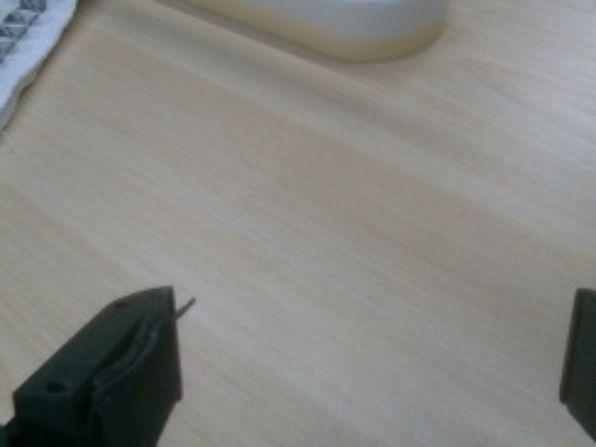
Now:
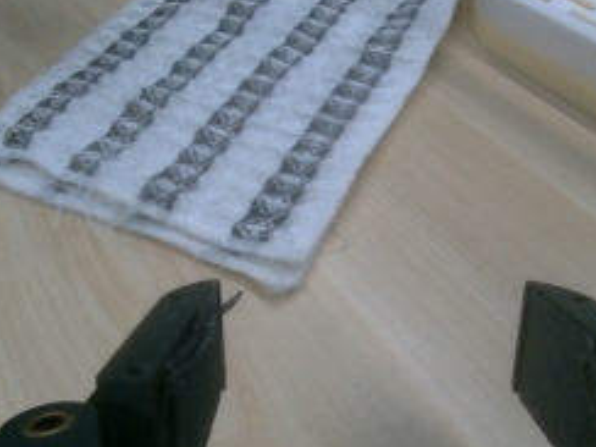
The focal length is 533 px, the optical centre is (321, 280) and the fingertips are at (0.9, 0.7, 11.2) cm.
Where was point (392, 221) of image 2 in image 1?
[54, 124]
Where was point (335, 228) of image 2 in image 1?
[2, 138]
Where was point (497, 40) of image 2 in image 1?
out of view
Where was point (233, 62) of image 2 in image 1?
out of view
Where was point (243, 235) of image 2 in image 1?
out of view
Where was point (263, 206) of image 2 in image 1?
out of view
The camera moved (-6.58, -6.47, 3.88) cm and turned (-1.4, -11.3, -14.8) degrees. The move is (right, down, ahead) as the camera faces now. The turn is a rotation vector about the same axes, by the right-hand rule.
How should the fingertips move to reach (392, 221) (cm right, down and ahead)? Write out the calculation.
In image 1: (54, 124)
Lens distortion: small
Without the rotation = (54, 124) rotated by (1.4, 11.3, 14.8) degrees = (218, 74)
Parallax in x = 218 - 392 = -174 px
Pixels from centre = 218 - 321 = -103 px
Depth = (focal length * move right - pixels from centre * move ahead) / parallax = (533 * (-6.58) - (-103) * 3.88) / (-174) = (-3507.14 - (-399.64)) / (-174) = -3107.5 / (-174) = 17.9 cm
Right of the camera = (x - centre x) * depth / focal length = (392 - 321) * 17.9 / 533 = 2.4 cm
Down from the camera = (y - centre y) * depth / focal length = (221 - 280) * 17.9 / 533 = -2.0 cm
Offset = (right, down, depth) - fingertips = (2.4, -2.0, 17.9) - (0.9, 0.7, 11.2) = (1.5, -2.7, 6.7) cm
Is that point where the fingertips would close? no
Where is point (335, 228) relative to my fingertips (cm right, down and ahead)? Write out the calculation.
In image 1: (2, 138)
Lens distortion: small
Without the rotation = (2, 138) rotated by (1.4, 11.3, 14.8) degrees = (171, 78)
Parallax in x = 171 - 335 = -164 px
Pixels from centre = 171 - 321 = -150 px
Depth = (focal length * move right - pixels from centre * move ahead) / parallax = (533 * (-6.58) - (-150) * 3.88) / (-164) = (-3507.14 - (-582)) / (-164) = -2925.14 / (-164) = 17.8 cm
Right of the camera = (x - centre x) * depth / focal length = (335 - 321) * 17.8 / 533 = 0.5 cm
Down from the camera = (y - centre y) * depth / focal length = (228 - 280) * 17.8 / 533 = -1.7 cm
Offset = (right, down, depth) - fingertips = (0.5, -1.7, 17.8) - (0.9, 0.7, 11.2) = (-0.4, -2.4, 6.6) cm
Is that point where the fingertips would close? no
